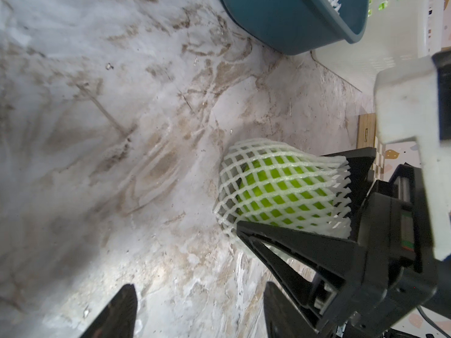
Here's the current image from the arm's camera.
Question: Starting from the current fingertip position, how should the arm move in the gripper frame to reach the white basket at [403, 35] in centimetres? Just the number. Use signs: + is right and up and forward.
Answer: (18.1, 11.2, 15.6)

